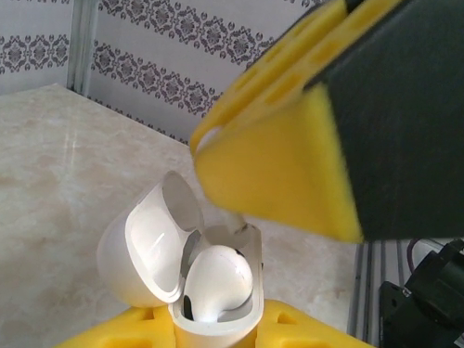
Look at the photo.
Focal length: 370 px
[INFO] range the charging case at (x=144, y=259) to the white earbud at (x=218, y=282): 0.6 inches
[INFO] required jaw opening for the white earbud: 0.6 inches
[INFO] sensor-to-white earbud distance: 3.1 inches
